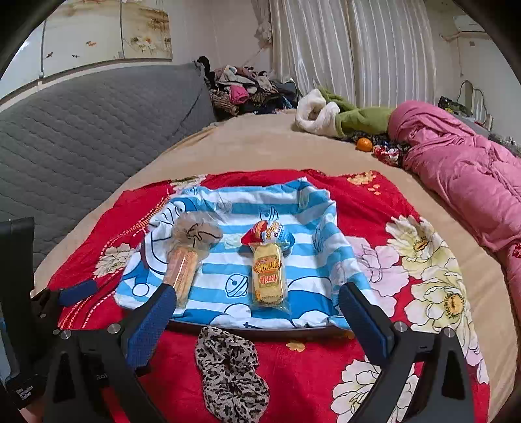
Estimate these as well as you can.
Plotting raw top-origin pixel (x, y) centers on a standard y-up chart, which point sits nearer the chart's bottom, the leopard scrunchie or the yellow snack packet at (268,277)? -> The yellow snack packet.
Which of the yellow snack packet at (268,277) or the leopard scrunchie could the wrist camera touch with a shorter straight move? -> The leopard scrunchie.
